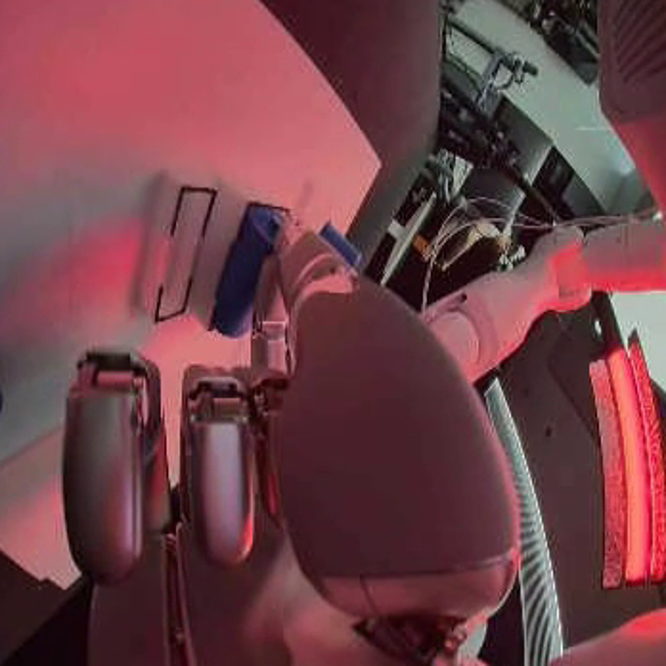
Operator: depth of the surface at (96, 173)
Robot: Maybe 2.1 in.
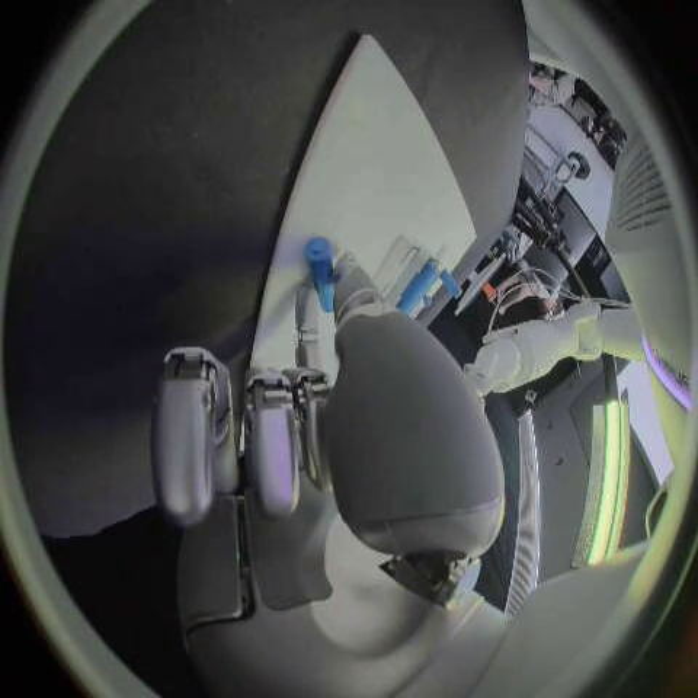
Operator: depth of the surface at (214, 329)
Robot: Maybe 4.1 in.
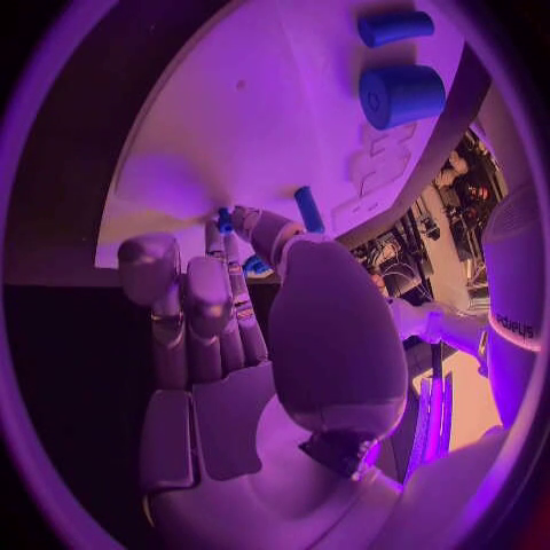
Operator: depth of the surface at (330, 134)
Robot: Maybe 3.8 in.
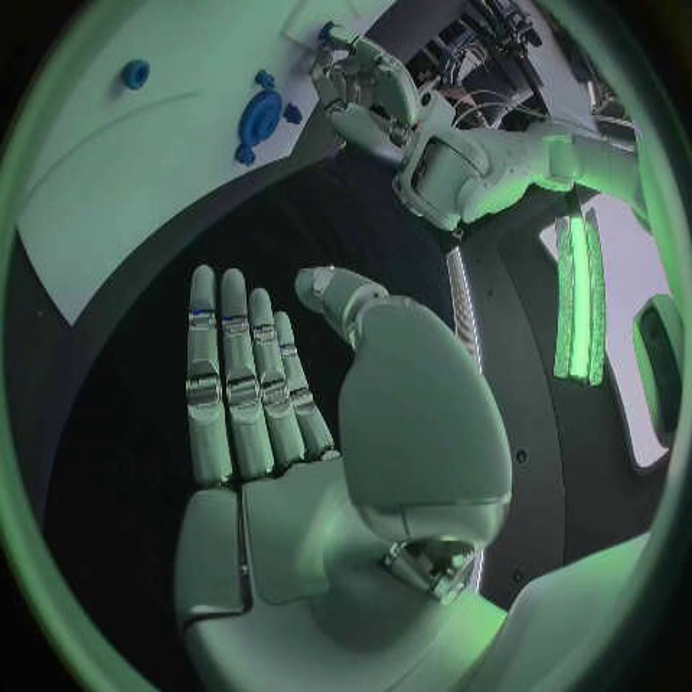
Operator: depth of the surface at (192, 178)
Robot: Maybe 5.3 in.
